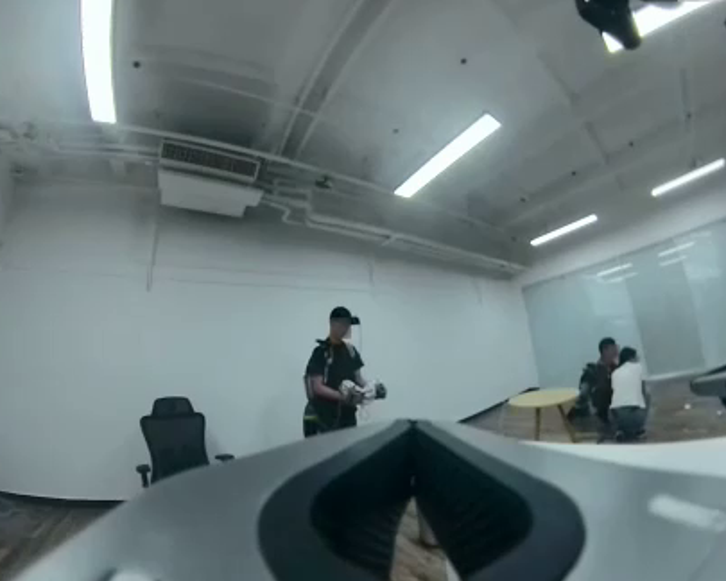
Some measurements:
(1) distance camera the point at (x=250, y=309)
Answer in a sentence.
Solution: The depth is 2.66 m.
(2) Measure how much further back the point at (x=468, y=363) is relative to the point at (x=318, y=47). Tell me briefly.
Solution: By about 2.31 m.
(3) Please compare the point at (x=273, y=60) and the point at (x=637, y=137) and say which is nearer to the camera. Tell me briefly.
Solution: Closer: the point at (x=273, y=60)
